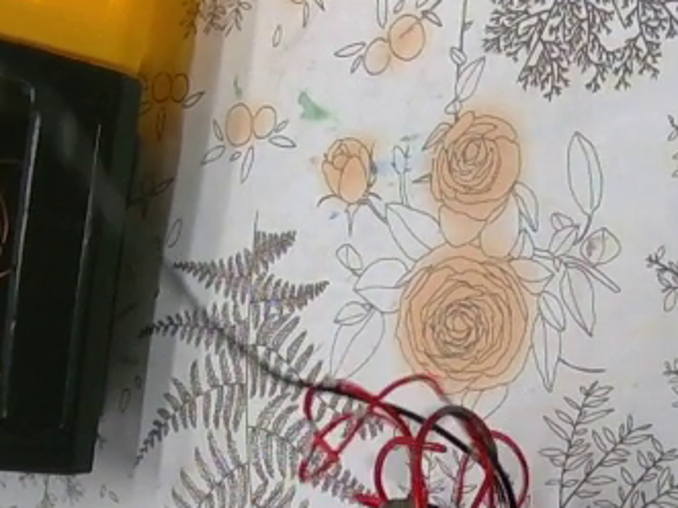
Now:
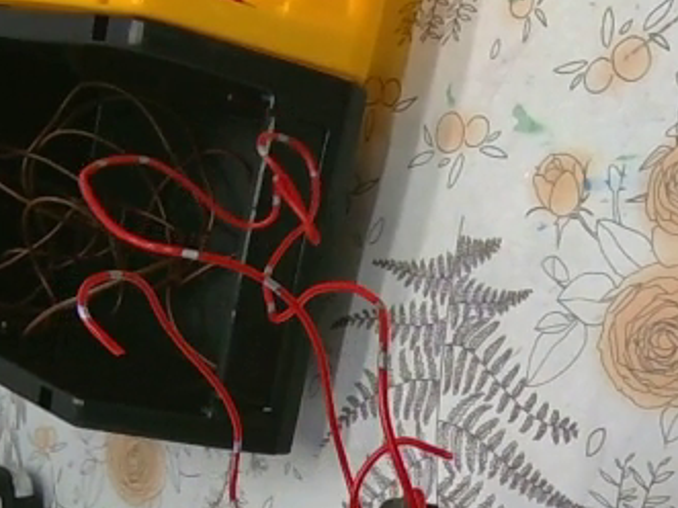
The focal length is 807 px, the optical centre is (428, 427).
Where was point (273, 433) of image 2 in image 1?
[69, 451]
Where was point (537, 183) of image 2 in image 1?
[326, 170]
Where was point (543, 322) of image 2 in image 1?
[342, 314]
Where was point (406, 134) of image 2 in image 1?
[197, 129]
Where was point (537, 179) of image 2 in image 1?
[326, 166]
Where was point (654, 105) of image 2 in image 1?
[431, 83]
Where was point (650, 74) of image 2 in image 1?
[425, 52]
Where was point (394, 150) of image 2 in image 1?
[186, 147]
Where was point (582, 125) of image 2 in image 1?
[365, 108]
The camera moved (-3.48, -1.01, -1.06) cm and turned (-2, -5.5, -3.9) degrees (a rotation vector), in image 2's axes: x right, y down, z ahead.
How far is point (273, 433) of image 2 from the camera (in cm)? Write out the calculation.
In image 1: (69, 451)
Lens distortion: small
With the camera's turn undone = (69, 451) rotated by (2, 5.5, 3.9) degrees = (158, 401)
Shift in x = 158 - 273 = -115 px
Pixels from centre = 158 - 428 = -270 px
Depth = (focal length × move right - pixels from centre × move ahead) / shift = (807 × (-3.48) - (-270) × (-1.06)) / (-115) = (-2808.36 - 286.2) / (-115) = -3094.56 / (-115) = 26.9 cm
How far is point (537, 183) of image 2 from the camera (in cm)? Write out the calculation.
In image 1: (326, 170)
Lens distortion: small
With the camera's turn undone = (326, 170) rotated by (2, 5.5, 3.9) degrees = (422, 137)
Shift in x = 422 - 537 = -115 px
Pixels from centre = 422 - 428 = -6 px
Depth = (focal length × move right - pixels from centre × move ahead) / shift = (807 × (-3.48) - (-6) × (-1.06)) / (-115) = (-2808.36 - 6.36) / (-115) = -2814.72 / (-115) = 24.5 cm
